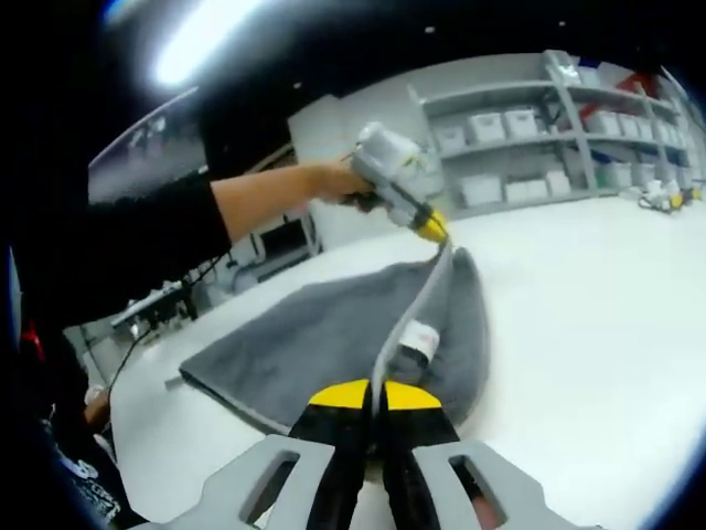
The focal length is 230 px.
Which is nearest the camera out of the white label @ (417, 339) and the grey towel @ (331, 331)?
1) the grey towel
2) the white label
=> 2
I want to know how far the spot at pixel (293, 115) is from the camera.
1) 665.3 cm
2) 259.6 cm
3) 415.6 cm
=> 2
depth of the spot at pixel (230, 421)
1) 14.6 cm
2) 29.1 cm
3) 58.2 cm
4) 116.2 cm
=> 1
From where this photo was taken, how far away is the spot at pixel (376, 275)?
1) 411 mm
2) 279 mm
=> 1
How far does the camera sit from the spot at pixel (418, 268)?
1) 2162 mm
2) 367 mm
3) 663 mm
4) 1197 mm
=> 2
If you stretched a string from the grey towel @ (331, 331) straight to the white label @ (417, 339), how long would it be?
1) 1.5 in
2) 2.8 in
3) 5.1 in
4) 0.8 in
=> 3
